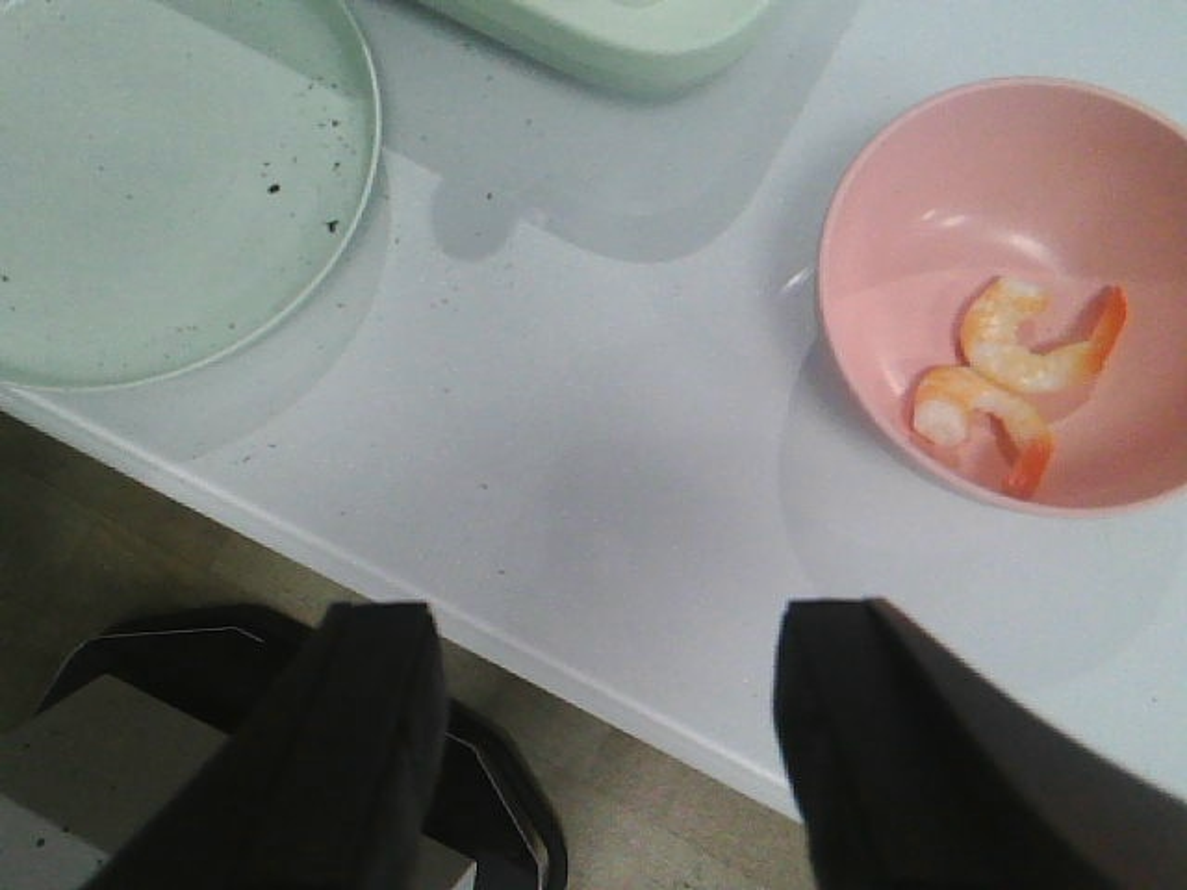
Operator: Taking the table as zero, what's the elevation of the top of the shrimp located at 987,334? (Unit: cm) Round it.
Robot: Roughly 2 cm.
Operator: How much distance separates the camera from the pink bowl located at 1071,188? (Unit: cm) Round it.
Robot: Roughly 30 cm.
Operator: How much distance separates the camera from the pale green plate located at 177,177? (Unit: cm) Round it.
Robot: Roughly 33 cm.
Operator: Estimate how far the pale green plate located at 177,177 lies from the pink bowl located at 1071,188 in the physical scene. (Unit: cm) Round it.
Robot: Roughly 31 cm.
